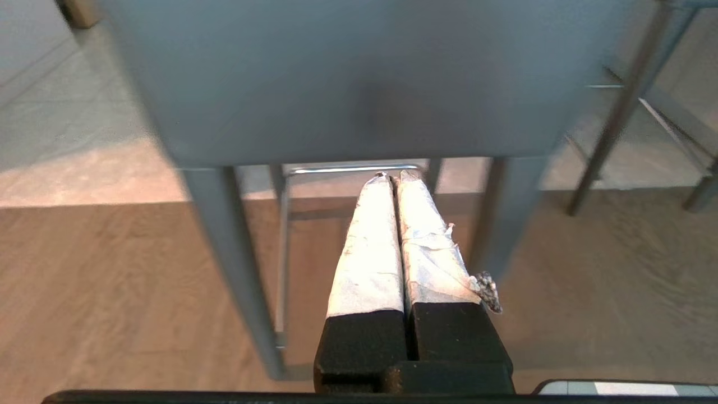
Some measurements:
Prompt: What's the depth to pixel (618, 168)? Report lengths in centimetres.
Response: 117.0 centimetres.

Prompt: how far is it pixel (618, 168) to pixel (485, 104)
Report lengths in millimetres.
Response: 1145 millimetres.

